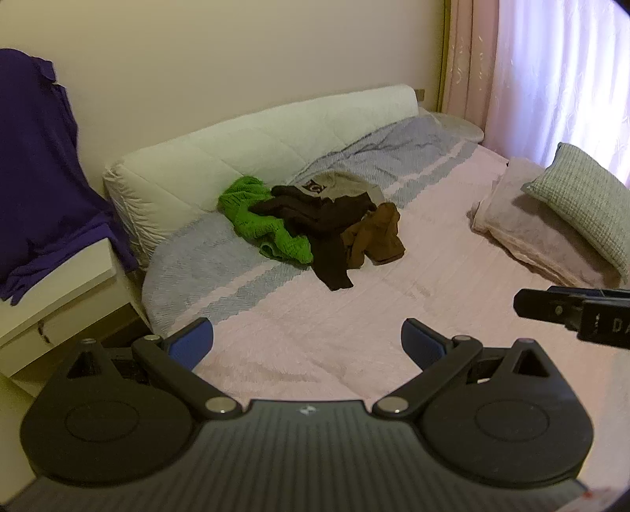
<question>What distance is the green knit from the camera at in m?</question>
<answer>Maybe 0.775 meters.</answer>
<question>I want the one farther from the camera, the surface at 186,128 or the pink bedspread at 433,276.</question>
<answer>It would be the surface at 186,128.</answer>
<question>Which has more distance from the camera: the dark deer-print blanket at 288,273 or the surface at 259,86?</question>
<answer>No dark deer-print blanket in view, so I can't say.</answer>
